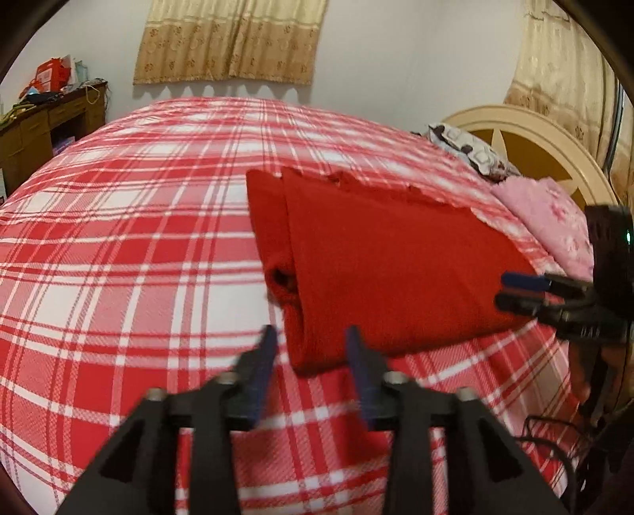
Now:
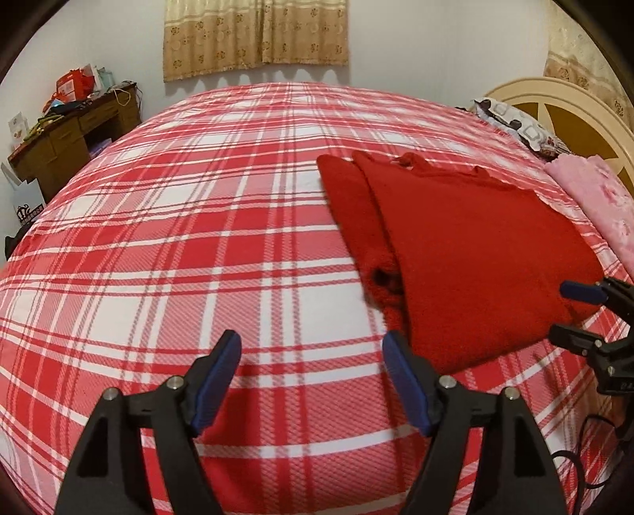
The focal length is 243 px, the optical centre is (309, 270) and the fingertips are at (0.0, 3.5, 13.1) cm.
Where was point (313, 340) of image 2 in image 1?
[216, 329]
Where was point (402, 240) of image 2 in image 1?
[305, 246]
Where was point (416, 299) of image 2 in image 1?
[310, 297]
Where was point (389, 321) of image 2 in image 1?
[287, 317]
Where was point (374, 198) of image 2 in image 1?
[287, 210]
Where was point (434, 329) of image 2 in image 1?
[329, 326]
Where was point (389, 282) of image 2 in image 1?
[287, 282]
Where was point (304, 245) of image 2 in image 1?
[222, 248]
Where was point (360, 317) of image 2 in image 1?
[261, 312]
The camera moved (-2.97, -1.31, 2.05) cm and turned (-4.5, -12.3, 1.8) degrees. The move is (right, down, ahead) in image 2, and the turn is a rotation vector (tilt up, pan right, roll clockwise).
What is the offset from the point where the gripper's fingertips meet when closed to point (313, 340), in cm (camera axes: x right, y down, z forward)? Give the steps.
Match in image 1: (216, 329)
Lens distortion: too large to triangulate
Depth ≈ 14.2 cm
Right of the camera = (x - centre x) * depth / focal length = (313 - 309) * 14.2 / 243 = 0.2 cm
Down from the camera = (y - centre y) * depth / focal length = (340 - 270) * 14.2 / 243 = 4.1 cm
From the fingertips = (right, down, depth) - fingertips = (0.2, 4.1, 14.2) - (0.0, 3.5, 13.1) = (0.2, 0.6, 1.1) cm
Would the fingertips close on that exact spot? maybe
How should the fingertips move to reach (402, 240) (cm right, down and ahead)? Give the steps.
Match in image 1: (305, 246)
Lens distortion: too large to triangulate
Depth ≈ 16.3 cm
Right of the camera ≈ 6.6 cm
Down from the camera ≈ -2.1 cm
From the fingertips = (right, down, depth) - fingertips = (6.6, -2.1, 16.3) - (0.0, 3.5, 13.1) = (6.6, -5.6, 3.2) cm
Would the fingertips close on that exact spot? no
